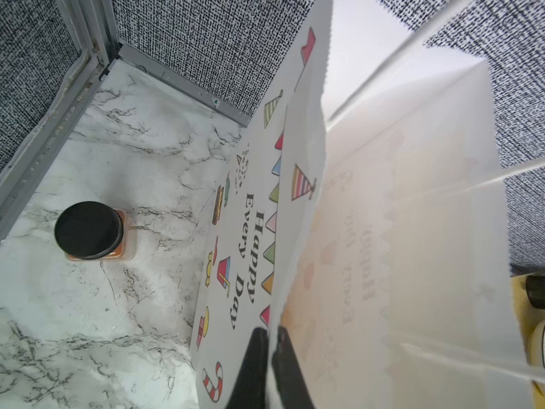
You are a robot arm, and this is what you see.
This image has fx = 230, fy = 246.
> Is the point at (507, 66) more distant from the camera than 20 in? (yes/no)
No.
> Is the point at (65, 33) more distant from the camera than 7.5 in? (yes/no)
Yes.
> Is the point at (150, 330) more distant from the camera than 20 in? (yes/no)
No.
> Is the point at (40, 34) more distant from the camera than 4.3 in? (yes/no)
Yes.
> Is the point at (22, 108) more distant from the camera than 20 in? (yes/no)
No.
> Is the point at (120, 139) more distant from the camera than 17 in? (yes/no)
No.
